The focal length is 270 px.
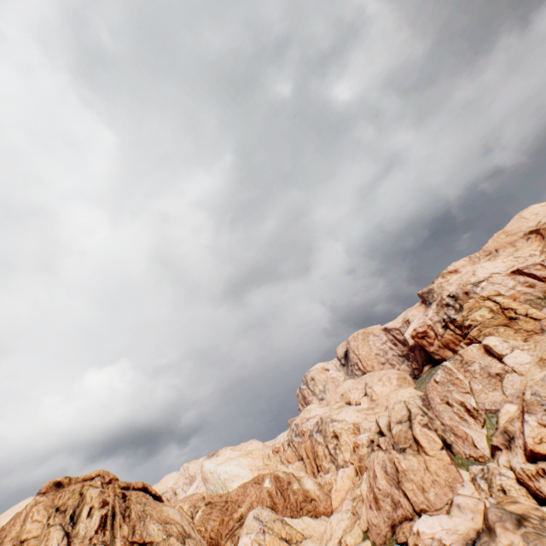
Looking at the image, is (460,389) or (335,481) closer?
(460,389)

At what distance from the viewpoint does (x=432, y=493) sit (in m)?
25.1

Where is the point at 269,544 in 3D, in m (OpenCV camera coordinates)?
(-0.53, 37.54, 37.72)

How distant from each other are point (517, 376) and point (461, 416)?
6.47 metres

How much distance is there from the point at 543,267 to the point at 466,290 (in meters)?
50.5

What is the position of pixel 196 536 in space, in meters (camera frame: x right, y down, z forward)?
(-11.49, 39.62, 41.09)

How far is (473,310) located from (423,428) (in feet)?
50.5

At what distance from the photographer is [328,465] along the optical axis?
224 ft

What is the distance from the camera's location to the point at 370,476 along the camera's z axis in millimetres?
30219

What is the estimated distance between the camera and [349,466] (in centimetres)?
6053

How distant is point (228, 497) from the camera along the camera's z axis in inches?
1900

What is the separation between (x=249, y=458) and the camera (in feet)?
198

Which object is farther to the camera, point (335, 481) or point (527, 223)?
point (527, 223)

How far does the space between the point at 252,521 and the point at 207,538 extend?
8.01m

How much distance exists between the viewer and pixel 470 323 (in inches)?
1283

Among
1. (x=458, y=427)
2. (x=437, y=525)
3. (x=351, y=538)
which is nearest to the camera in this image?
(x=437, y=525)

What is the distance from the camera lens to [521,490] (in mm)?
19938

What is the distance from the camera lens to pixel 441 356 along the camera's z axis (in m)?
79.1

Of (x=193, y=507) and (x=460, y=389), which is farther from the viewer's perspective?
(x=193, y=507)

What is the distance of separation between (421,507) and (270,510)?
28466mm

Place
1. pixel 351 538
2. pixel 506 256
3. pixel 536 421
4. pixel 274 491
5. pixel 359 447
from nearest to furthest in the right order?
1. pixel 536 421
2. pixel 351 538
3. pixel 274 491
4. pixel 359 447
5. pixel 506 256

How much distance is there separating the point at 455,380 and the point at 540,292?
519 inches

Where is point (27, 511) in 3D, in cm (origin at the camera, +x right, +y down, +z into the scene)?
(-2897, 2817, 3225)
